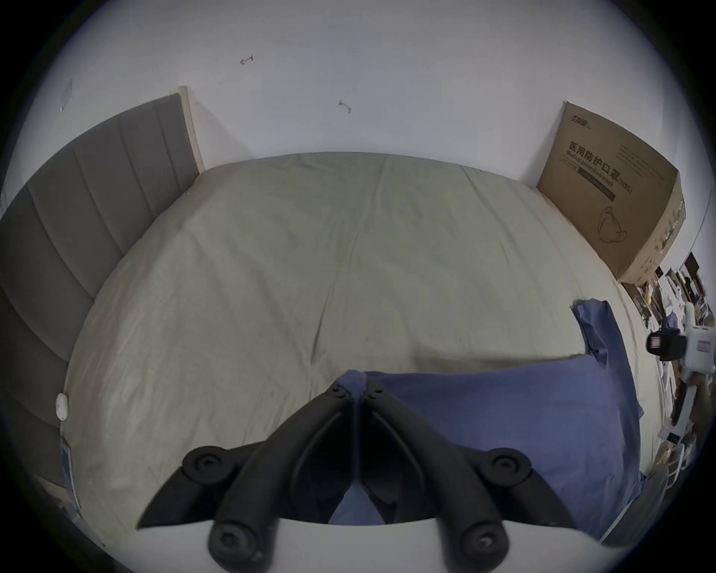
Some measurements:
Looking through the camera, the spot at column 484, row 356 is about 20.6 centimeters away.
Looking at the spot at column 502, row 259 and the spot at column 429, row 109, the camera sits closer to the spot at column 502, row 259.
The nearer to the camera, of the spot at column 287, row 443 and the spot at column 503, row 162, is the spot at column 287, row 443.
